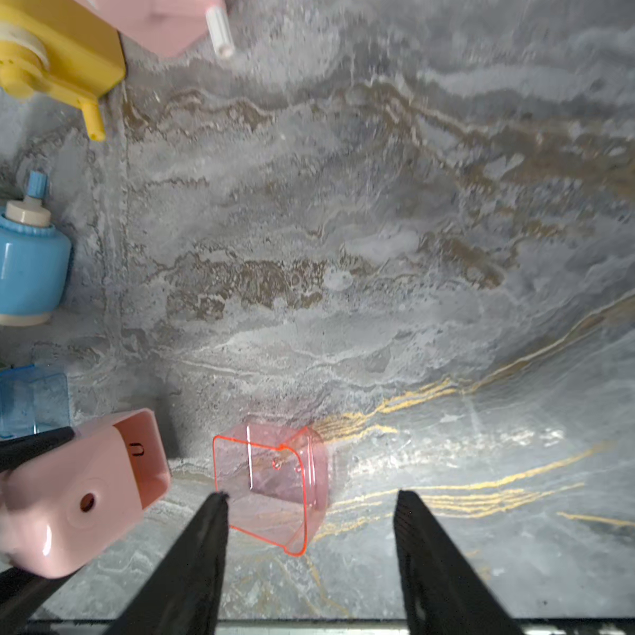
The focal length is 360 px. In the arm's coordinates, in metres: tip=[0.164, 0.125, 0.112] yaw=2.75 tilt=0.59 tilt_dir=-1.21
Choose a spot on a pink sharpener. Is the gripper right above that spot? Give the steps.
Pink sharpener: at (67, 504)
Spot straight below the gripper: (397, 405)
Error right in the image ≈ -0.137 m
Error up in the image ≈ -0.040 m
Image right, in the arm's axes = (cos(yaw), sin(yaw)) = (cos(2.75), sin(2.75)) = (-0.924, 0.382)
Image up, in the arm's axes = (-sin(yaw), cos(yaw)) = (-0.382, -0.924)
Move = error right × image right + error up × image up = -0.137 × (-0.924, 0.382) + (-0.040) × (-0.382, -0.924) = (0.142, -0.015) m
Goal = tip + move = (0.164, 0.125) + (0.142, -0.015) = (0.306, 0.110) m
Length of the move = √(0.142² + (-0.015)²) = 0.143 m
Lined up (within 0.02 m)? 0.143 ≥ 0.02, so no
